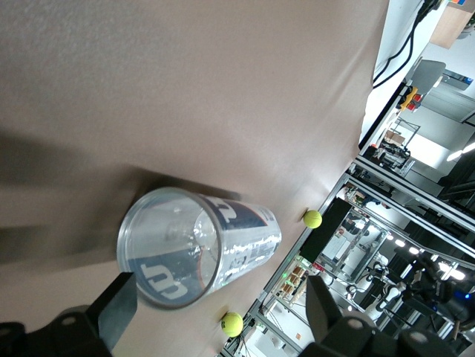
Tell me the width of the ball at (231, 323) in the real world. Use mm. Roughly is fine. Tell me briefly.
Answer: roughly 66 millimeters
